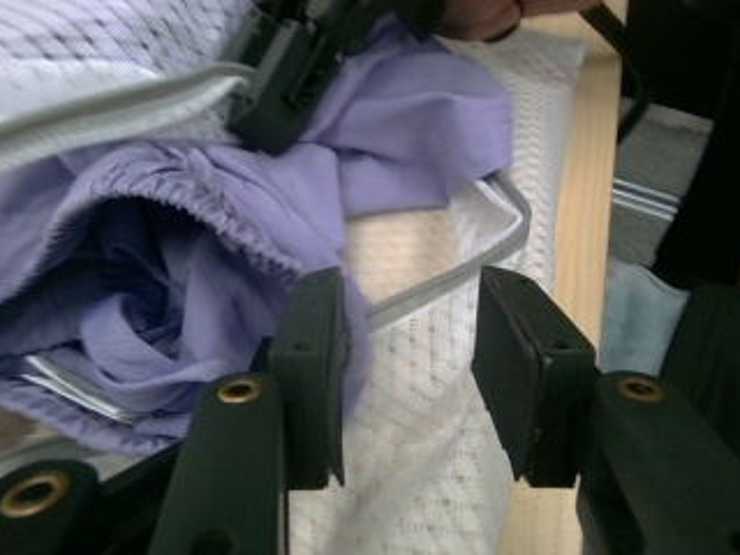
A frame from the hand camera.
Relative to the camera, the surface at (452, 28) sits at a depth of 21.4 centimeters.
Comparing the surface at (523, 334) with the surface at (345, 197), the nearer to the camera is the surface at (523, 334).
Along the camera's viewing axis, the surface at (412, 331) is 16.5 centimeters out.
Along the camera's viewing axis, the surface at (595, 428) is 6.8 centimeters out.
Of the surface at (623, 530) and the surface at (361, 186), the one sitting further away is the surface at (361, 186).
